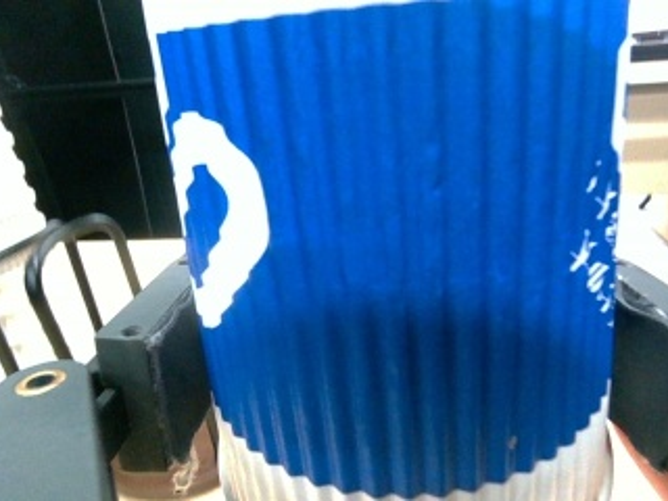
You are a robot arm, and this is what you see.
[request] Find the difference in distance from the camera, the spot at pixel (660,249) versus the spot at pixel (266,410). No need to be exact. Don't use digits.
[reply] Thirty-six centimetres.
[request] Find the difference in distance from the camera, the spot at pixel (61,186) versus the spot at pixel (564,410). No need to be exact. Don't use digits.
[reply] One hundred thirty-two centimetres.
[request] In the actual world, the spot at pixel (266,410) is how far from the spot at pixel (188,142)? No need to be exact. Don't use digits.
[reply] Four centimetres.
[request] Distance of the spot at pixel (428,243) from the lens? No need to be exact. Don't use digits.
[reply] Five centimetres.
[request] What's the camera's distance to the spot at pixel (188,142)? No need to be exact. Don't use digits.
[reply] Five centimetres.
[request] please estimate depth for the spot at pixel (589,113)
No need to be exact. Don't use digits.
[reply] Five centimetres.
